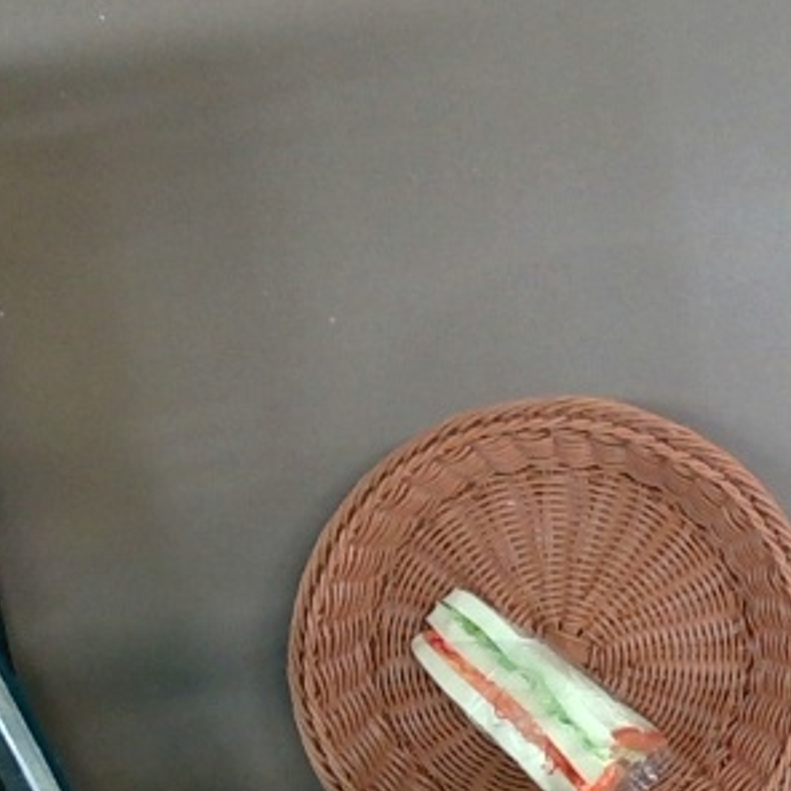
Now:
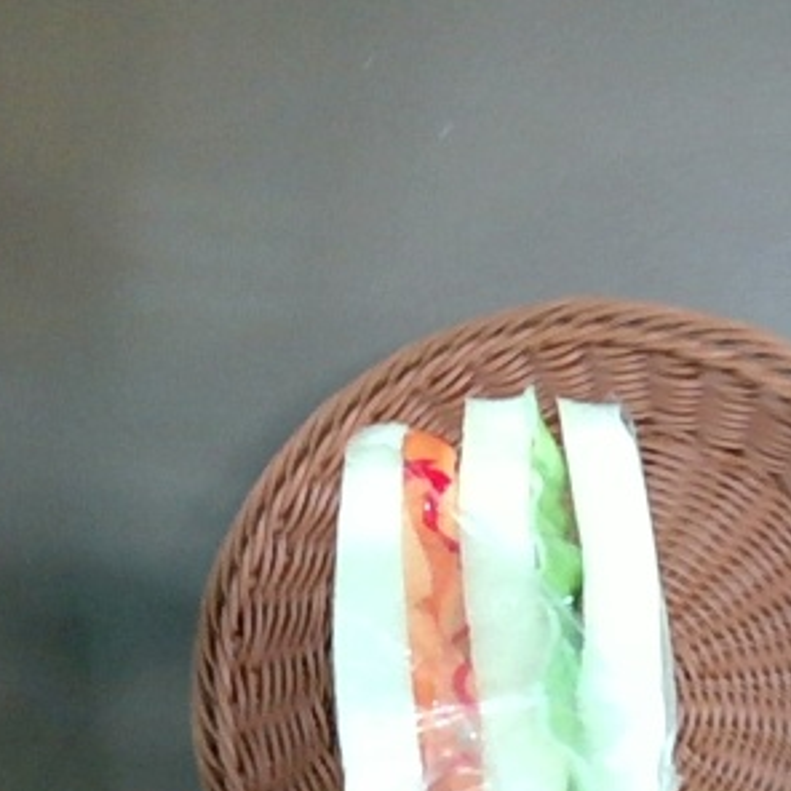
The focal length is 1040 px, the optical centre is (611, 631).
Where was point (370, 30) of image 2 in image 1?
[260, 272]
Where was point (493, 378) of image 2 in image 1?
[421, 480]
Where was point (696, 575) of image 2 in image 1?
[595, 557]
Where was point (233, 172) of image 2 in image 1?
[204, 394]
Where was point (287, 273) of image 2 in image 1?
[262, 448]
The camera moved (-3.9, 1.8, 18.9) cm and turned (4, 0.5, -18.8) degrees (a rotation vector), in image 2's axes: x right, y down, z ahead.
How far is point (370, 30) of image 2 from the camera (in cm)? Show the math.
Same point in image 1: (260, 272)
Lens distortion: small
Corrected for the turn = (260, 272) rotated by (-4, -0.5, 18.8) degrees = (379, 257)
Shift in y = 257 - 30 = 227 px
Pixels from centre = 257 - 631 = -374 px
Depth = (focal length · move down - pixels from centre · move ahead) / shift = (1040 · 1.8 - (-374) · 18.9) / 227 = (1872 - (-7068.6)) / 227 = 8940.6 / 227 = 39.4 cm
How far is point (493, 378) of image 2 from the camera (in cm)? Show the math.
Same point in image 1: (421, 480)
Lens distortion: small
Corrected for the turn = (421, 480) rotated by (-4, -0.5, 18.8) degrees = (460, 498)
Shift in y = 498 - 378 = 120 px
Pixels from centre = 498 - 631 = -133 px
Depth = (focal length · move down - pixels from centre · move ahead) / shift = (1040 · 1.8 - (-133) · 18.9) / 120 = (1872 - (-2513.7)) / 120 = 4385.7 / 120 = 36.5 cm
